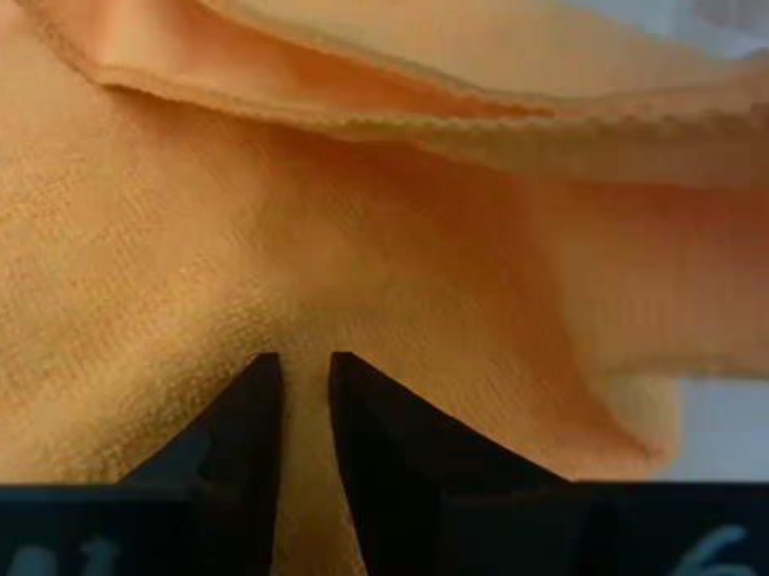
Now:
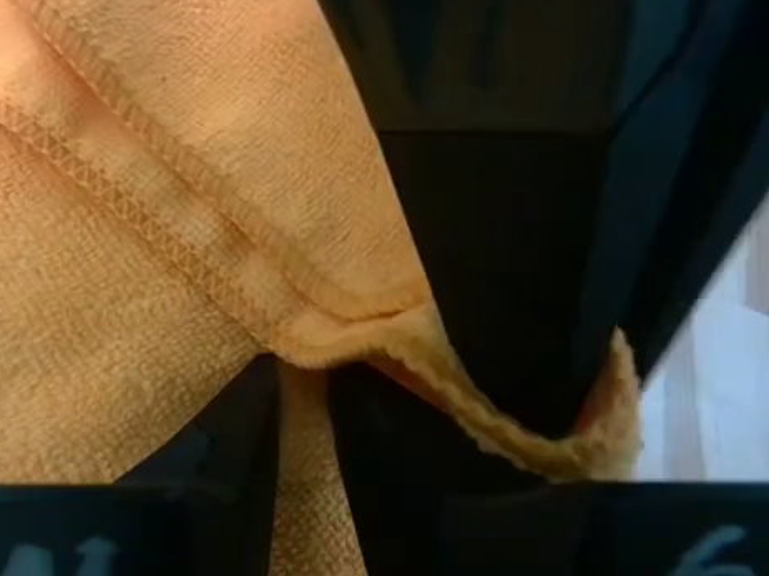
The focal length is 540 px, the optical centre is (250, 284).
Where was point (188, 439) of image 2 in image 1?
on the gripper
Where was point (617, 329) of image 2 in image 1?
moved
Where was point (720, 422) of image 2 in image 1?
out of view
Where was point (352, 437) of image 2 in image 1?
on the gripper
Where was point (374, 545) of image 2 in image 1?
on the gripper
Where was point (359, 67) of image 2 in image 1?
moved
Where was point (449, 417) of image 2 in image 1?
on the gripper
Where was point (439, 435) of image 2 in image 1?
on the gripper
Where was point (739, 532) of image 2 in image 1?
on the gripper
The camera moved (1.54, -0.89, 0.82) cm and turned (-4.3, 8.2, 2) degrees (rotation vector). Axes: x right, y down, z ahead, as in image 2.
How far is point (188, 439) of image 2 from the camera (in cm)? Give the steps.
Match in image 1: it moves with the camera, so can't triangulate
Depth ≈ 6.9 cm
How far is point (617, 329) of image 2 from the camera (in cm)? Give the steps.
Match in image 1: it moved, so can't triangulate
Depth ≈ 5.3 cm
